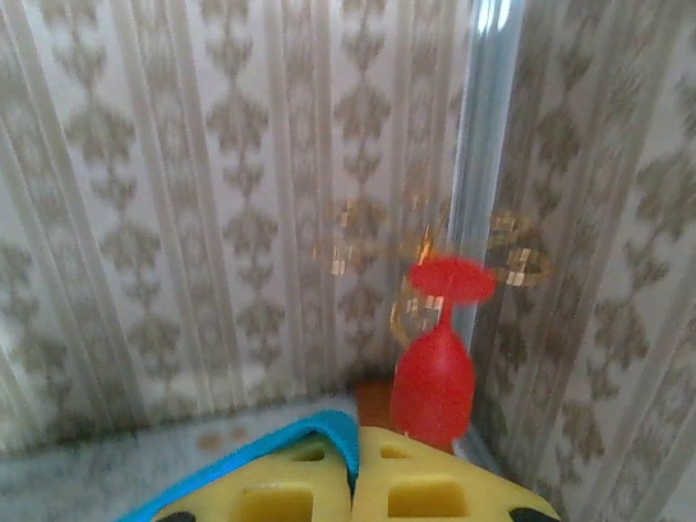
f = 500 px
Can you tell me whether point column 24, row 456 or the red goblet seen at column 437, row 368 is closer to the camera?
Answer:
The red goblet seen at column 437, row 368, I think.
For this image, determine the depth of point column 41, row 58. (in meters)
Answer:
Close to 0.465 m.
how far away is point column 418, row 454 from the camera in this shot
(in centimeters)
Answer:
Its depth is about 7.8 cm.
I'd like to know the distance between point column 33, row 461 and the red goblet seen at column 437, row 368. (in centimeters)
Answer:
That's roughly 58.1 cm.
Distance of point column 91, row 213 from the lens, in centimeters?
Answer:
I'd say 55.1 cm.
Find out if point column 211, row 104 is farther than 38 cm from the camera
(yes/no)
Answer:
yes
